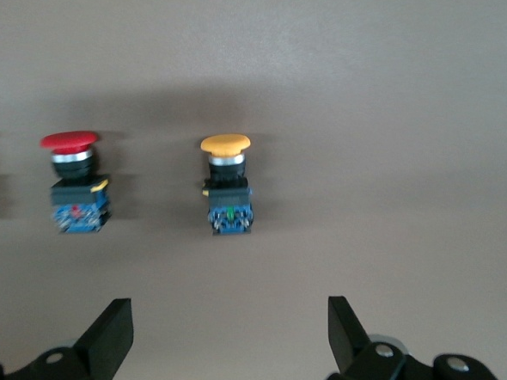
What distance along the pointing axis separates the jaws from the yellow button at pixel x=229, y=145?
Around 0.106 metres to go.
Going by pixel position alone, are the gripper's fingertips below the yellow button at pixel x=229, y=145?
Yes.
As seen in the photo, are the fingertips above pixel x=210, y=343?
Yes.
